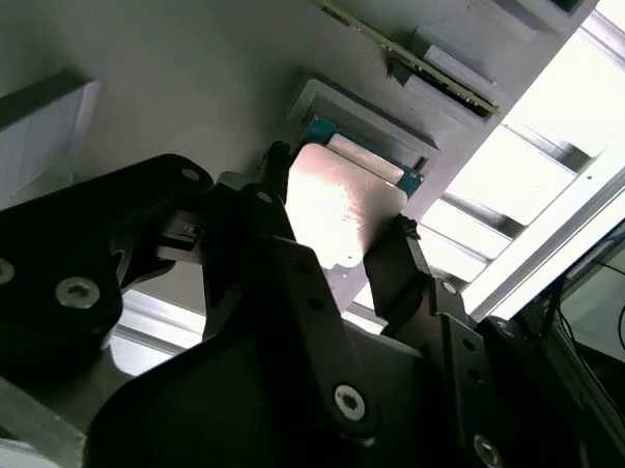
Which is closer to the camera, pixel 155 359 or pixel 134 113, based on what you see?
pixel 134 113

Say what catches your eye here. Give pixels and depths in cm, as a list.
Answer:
- small flat square silver-topped cpu (343, 205): 14.3 cm

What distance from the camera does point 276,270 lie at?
3.23 inches

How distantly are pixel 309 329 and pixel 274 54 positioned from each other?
110 millimetres

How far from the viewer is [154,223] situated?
97mm

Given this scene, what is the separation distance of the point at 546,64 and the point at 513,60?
0.013 meters

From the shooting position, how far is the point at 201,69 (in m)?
0.149

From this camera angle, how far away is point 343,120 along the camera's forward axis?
0.147 meters

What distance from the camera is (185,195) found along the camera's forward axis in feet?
0.323

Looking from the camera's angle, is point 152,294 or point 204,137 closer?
point 204,137

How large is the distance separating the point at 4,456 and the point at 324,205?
0.339m

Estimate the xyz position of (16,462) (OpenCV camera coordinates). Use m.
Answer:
(-0.228, 0.176, 0.311)

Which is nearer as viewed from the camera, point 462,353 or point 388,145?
point 462,353

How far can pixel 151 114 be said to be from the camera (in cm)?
15.7

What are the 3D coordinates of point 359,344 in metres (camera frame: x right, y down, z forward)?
(0.010, 0.023, 0.084)

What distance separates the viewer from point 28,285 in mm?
61

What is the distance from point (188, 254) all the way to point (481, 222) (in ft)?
0.467

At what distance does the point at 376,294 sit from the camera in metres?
0.144
